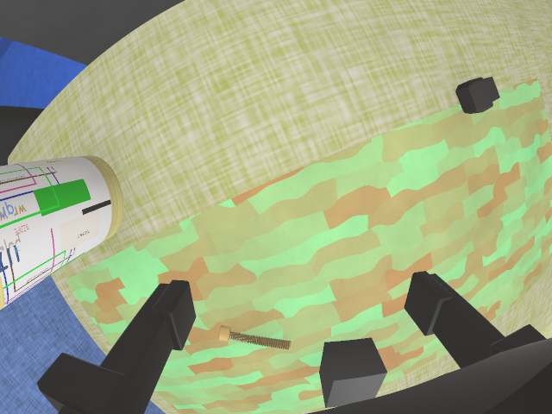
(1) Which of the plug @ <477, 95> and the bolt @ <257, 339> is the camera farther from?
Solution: the bolt
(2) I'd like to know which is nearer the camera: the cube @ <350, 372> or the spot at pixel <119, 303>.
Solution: the cube @ <350, 372>
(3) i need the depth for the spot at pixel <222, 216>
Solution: 15.0 cm
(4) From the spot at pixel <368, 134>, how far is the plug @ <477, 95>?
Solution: 8.9 cm
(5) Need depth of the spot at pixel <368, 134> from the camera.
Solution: 13.9 cm
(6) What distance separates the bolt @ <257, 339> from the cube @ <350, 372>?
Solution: 7.4 cm
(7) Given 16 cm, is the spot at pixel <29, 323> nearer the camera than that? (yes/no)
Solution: no
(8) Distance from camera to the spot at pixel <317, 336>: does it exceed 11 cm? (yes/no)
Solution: yes
